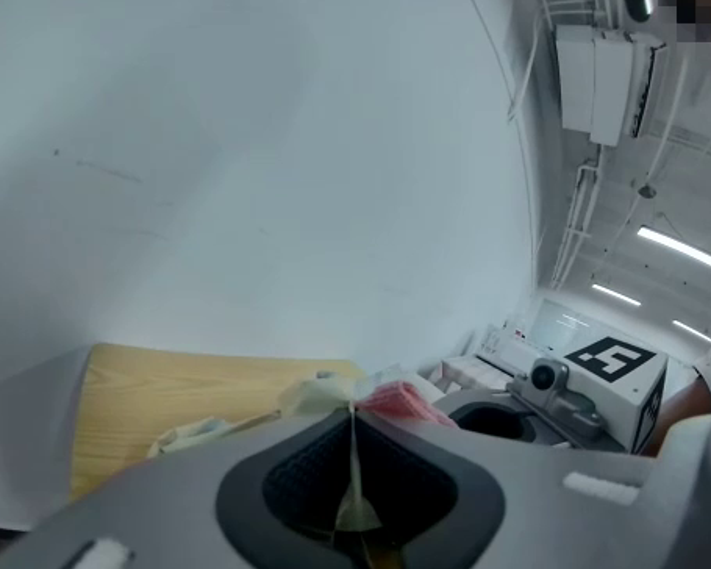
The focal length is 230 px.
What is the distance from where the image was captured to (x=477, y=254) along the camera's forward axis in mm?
1162

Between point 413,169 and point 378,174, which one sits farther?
point 413,169

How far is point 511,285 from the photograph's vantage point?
2.248 metres

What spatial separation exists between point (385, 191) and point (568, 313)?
5784 mm

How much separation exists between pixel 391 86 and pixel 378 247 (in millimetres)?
401

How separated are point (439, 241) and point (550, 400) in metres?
0.762

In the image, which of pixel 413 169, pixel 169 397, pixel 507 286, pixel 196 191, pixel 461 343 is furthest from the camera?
pixel 507 286

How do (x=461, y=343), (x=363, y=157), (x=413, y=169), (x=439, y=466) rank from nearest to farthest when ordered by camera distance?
(x=439, y=466)
(x=363, y=157)
(x=413, y=169)
(x=461, y=343)

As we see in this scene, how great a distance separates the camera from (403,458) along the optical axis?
0.229ft

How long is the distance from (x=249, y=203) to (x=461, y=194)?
31.11 inches

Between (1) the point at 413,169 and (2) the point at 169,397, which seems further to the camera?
(1) the point at 413,169

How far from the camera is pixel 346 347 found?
0.653 meters

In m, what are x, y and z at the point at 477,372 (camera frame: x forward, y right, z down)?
(1.050, 0.605, 0.432)

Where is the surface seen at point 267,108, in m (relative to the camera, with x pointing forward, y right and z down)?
(0.323, -0.140, -0.289)

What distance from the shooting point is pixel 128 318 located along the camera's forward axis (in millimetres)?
272

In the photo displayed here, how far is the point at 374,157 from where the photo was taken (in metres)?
0.506

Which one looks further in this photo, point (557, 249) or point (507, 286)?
point (557, 249)

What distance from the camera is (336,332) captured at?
1.987ft

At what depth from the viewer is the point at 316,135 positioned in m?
0.396

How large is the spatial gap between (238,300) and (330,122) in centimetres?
38.0

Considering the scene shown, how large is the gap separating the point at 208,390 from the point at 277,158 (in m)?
0.390

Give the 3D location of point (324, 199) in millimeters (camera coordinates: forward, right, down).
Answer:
(455, -62, -171)

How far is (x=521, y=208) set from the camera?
160.9cm
